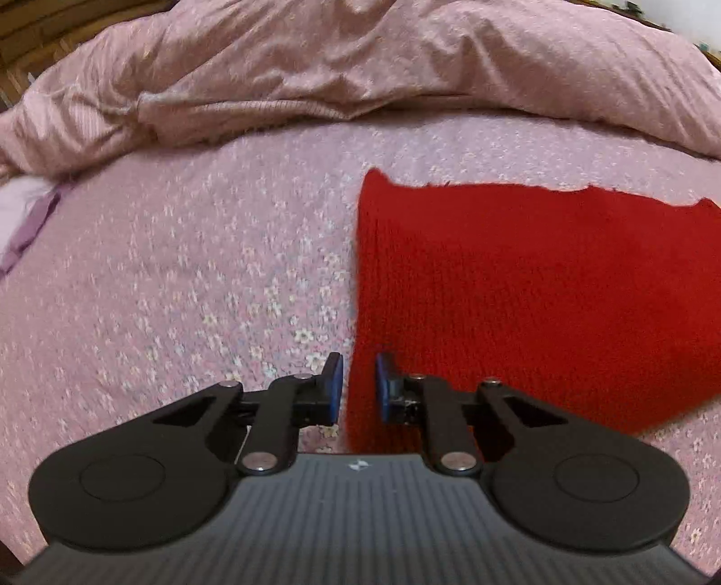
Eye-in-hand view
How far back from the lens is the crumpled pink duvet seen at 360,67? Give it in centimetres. around 38 centimetres
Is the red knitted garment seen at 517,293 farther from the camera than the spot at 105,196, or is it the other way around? the spot at 105,196
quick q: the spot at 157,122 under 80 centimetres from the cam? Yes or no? yes
